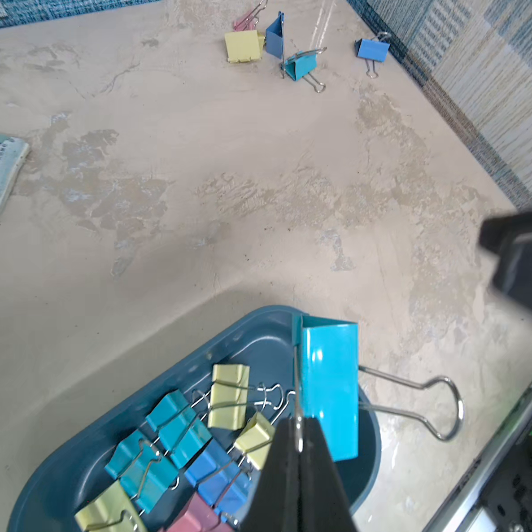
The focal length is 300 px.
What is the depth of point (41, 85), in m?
0.344
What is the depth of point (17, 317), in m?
0.269
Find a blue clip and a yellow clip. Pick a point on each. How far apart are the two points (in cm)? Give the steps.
Blue clip: pixel (146, 472), depth ≈ 23.7 cm
Yellow clip: pixel (110, 518), depth ≈ 22.1 cm
Gap in the image plane ≈ 2.9 cm
Depth gap = 23.7 - 22.1 = 1.6 cm
Straight-line distance = √(gap in the image plane² + depth gap²) = √(2.9² + 1.6²) = 3.3 cm
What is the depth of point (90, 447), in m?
0.233
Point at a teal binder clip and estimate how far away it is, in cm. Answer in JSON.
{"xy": [298, 66], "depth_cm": 43.4}
